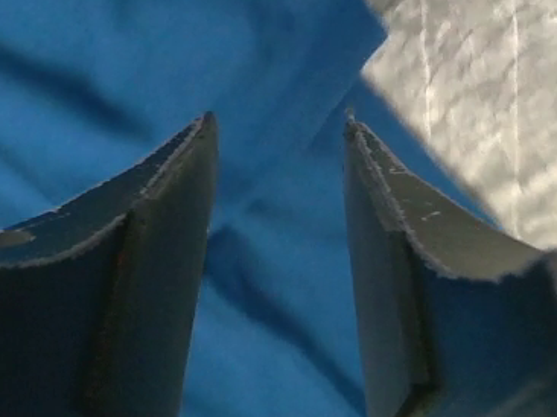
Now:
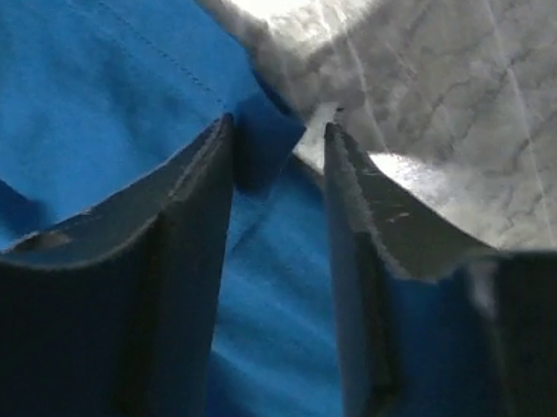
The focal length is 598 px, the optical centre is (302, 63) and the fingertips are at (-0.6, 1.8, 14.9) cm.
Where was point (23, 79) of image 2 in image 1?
out of view
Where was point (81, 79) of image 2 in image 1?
out of view
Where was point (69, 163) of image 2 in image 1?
[186, 64]
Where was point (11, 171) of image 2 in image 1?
[126, 70]
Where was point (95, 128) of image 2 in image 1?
[215, 36]
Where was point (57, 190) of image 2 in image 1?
[160, 91]
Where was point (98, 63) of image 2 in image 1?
out of view
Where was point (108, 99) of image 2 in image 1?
[241, 10]
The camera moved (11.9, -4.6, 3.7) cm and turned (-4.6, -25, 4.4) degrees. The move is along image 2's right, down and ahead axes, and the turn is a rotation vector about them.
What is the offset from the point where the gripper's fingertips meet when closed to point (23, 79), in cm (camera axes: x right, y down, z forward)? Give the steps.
Same point in image 1: out of view, so can't triangulate
Depth by eye ~ 16.3 cm
Right of the camera = (x - centre x) * depth / focal length = (23 - 302) * 16.3 / 598 = -7.6 cm
Down from the camera = (y - centre y) * depth / focal length = (79 - 63) * 16.3 / 598 = 0.4 cm
Offset = (right, down, depth) - fingertips = (-7.6, 0.4, 16.3) - (-0.6, 1.8, 14.9) = (-7.0, -1.4, 1.4) cm
Between the fingers? no
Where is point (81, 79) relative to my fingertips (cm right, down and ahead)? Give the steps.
Same point in image 1: out of view, so can't triangulate
Depth by eye ~ 15.9 cm
Right of the camera = (x - centre x) * depth / focal length = (81 - 302) * 15.9 / 598 = -5.9 cm
Down from the camera = (y - centre y) * depth / focal length = (79 - 63) * 15.9 / 598 = 0.4 cm
Offset = (right, down, depth) - fingertips = (-5.9, 0.4, 15.9) - (-0.6, 1.8, 14.9) = (-5.3, -1.4, 1.0) cm
Between the fingers? no
